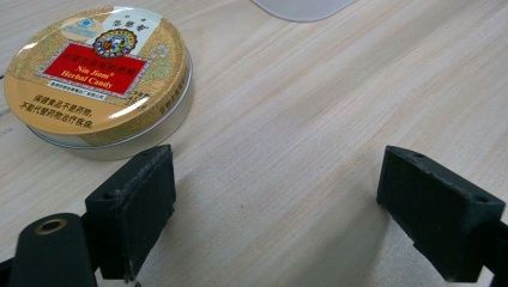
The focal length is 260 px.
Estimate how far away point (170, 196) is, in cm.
8.9
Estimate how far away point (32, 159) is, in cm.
11.0
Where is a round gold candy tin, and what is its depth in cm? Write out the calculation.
Location: (100, 74)
Edges: (22, 120), (185, 48)
Span in the image = √((185 − 22)² + (120 − 48)²) = 178 px
True span ≈ 6.5 cm
Depth = focal length × true span ÷ span in the image = 260 × 6.5 ÷ 178 = 9.5 cm
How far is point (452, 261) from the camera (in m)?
0.064
